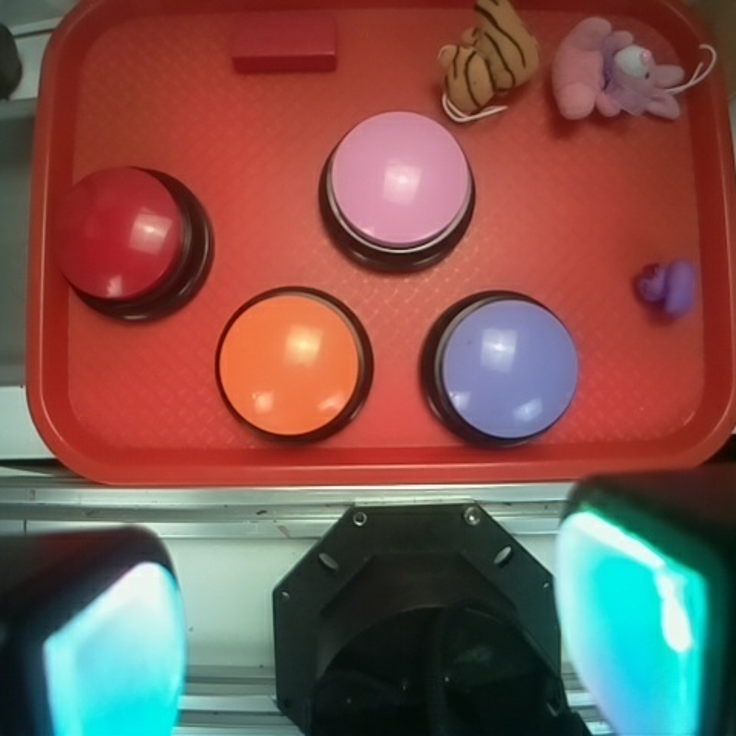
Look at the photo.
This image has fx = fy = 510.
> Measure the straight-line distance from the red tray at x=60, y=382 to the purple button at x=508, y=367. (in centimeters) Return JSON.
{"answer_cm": 26}
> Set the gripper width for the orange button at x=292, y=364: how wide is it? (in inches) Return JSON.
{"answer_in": 3}
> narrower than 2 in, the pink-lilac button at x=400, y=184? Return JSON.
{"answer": false}
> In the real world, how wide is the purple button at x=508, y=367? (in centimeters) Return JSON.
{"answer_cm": 7}
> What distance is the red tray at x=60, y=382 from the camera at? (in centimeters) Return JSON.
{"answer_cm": 29}
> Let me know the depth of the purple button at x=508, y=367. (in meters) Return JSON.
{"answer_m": 0.26}
